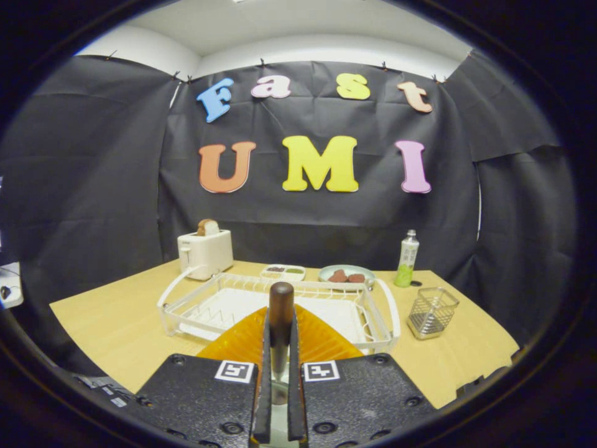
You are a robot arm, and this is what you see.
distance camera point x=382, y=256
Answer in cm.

84.9

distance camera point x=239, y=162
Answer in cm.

89.6

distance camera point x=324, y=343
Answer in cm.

8.6

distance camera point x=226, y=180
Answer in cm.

90.6

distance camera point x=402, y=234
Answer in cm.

83.0

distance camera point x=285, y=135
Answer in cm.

86.9

